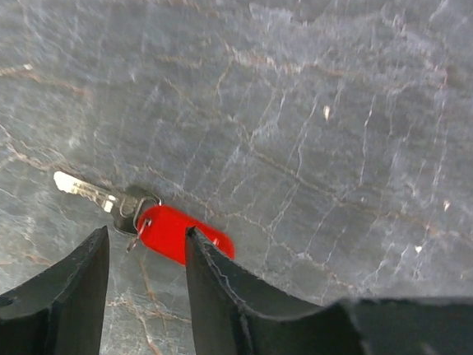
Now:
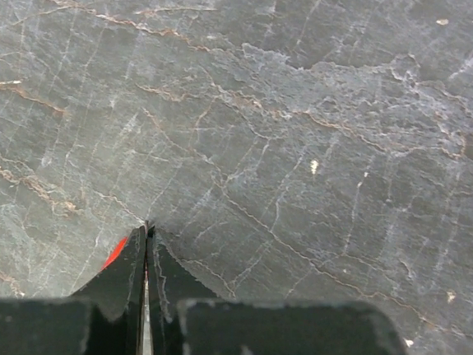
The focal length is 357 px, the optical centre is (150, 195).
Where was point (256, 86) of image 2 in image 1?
[267, 43]
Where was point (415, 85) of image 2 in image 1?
[402, 27]
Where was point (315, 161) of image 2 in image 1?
[327, 107]
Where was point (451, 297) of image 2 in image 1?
[447, 205]
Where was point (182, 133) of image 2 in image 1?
[205, 97]
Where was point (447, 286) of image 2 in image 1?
[442, 197]
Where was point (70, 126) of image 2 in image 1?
[92, 104]
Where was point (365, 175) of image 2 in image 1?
[370, 113]
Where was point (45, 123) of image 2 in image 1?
[66, 104]
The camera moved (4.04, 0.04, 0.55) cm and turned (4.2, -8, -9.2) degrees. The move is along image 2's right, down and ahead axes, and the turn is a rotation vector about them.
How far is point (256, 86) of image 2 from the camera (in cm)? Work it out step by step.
In image 1: (267, 43)
Lens distortion: small
With the camera's turn undone = (267, 43) rotated by (-4.2, 8, 9.2) degrees = (343, 90)
Disparity in x = 343 - 256 = 87 px
Pixels from centre = 343 - 150 = 193 px
Depth = (focal length * move right - pixels from centre * move ahead) / disparity = (357 * 4.04 - 193 * 0.55) / 87 = (1442.28 - 106.15) / 87 = 1336.13 / 87 = 15.4 cm
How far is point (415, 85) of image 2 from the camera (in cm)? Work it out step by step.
In image 1: (402, 27)
Lens distortion: small
With the camera's turn undone = (402, 27) rotated by (-4.2, 8, 9.2) degrees = (501, 89)
Disparity in x = 501 - 415 = 86 px
Pixels from centre = 501 - 150 = 351 px
Depth = (focal length * move right - pixels from centre * move ahead) / disparity = (357 * 4.04 - 351 * 0.55) / 86 = (1442.28 - 193.05) / 86 = 1249.23 / 86 = 14.5 cm
